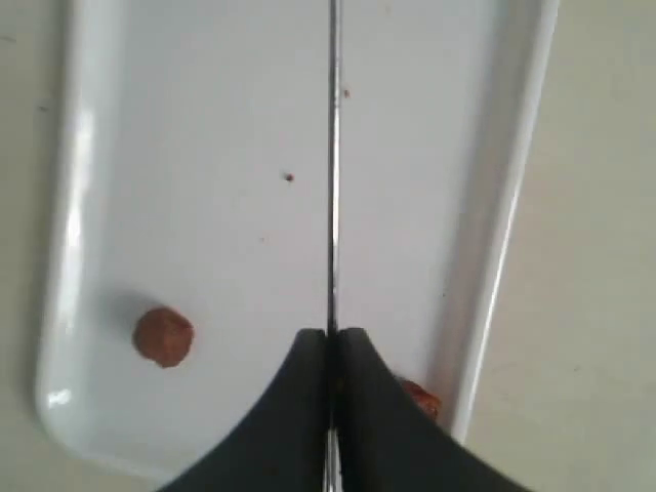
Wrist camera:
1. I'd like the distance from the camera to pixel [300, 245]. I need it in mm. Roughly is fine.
227
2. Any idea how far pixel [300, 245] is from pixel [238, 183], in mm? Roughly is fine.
40
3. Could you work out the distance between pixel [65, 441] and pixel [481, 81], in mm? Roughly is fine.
252
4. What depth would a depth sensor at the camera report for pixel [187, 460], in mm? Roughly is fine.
242
